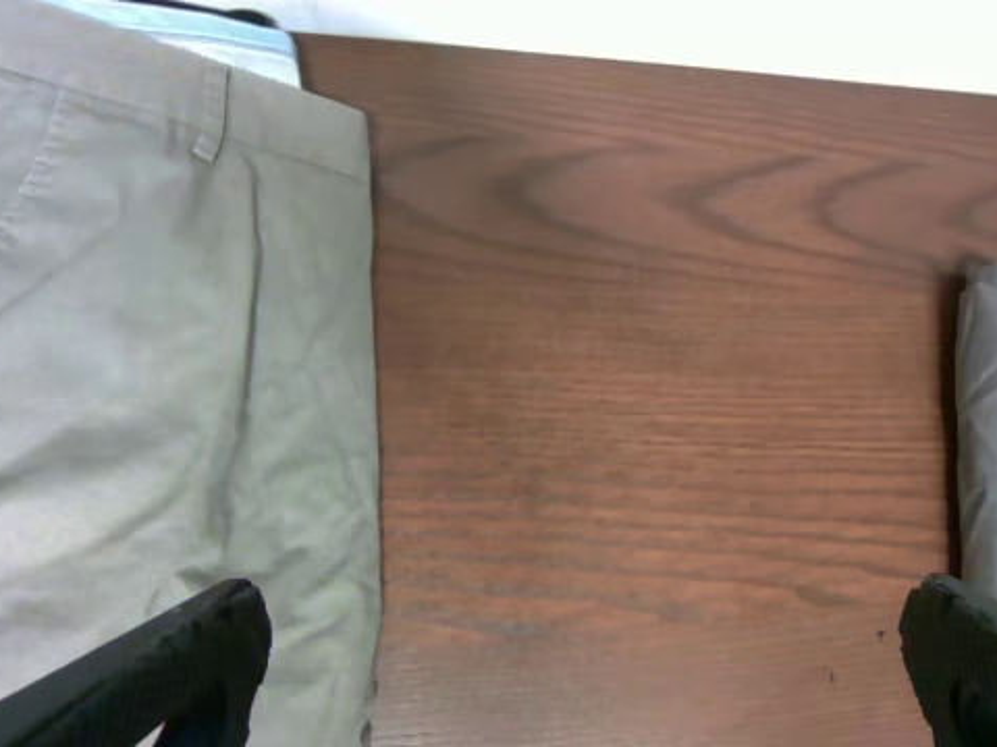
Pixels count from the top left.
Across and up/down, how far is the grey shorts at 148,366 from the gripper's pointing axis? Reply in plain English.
The sideways and vertical offset from the gripper's axis to the grey shorts at 148,366 is 19.7 cm to the left and 5.5 cm down.
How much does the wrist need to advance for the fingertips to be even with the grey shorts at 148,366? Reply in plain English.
Around 19.8 cm forward.
